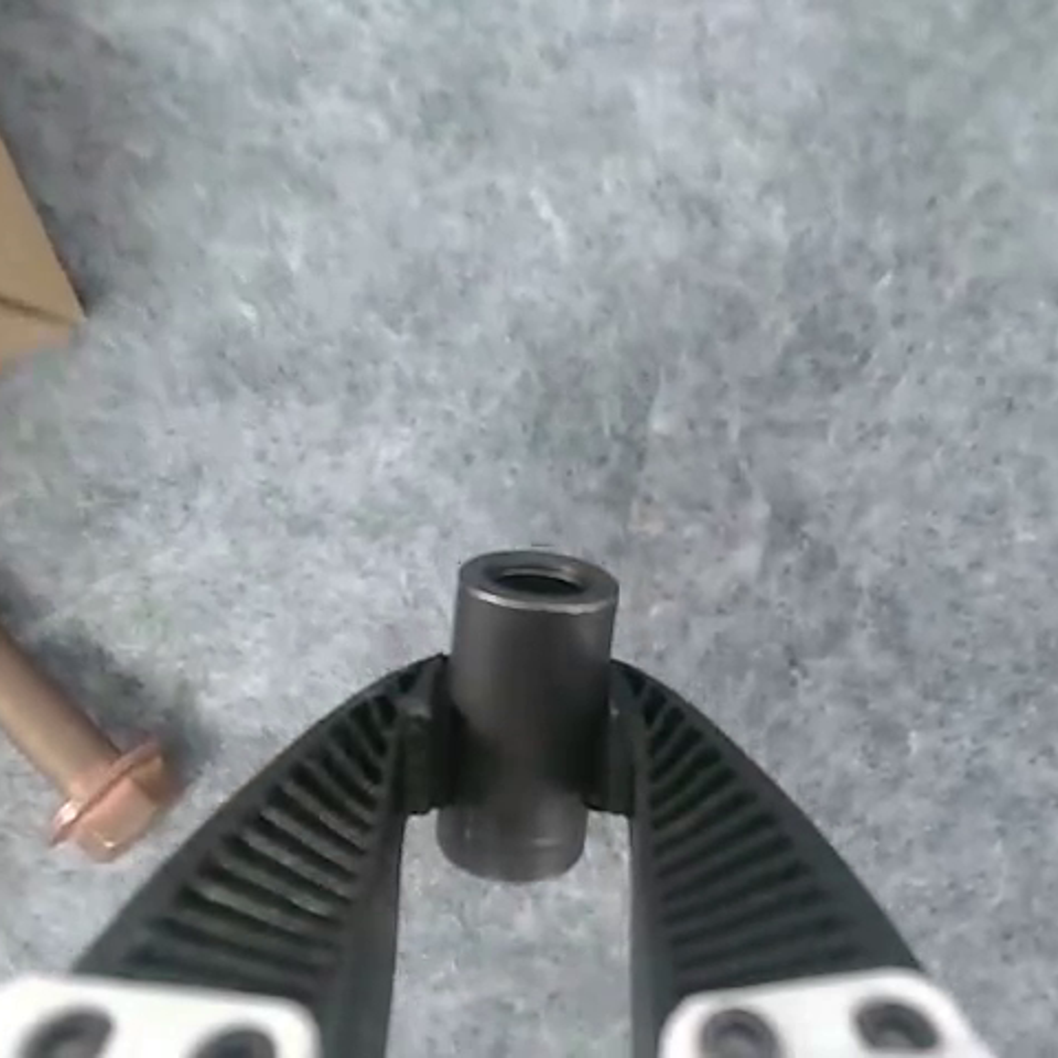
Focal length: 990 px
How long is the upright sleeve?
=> About 41 millimeters
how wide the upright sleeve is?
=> About 19 millimeters
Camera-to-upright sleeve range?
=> About 115 millimeters
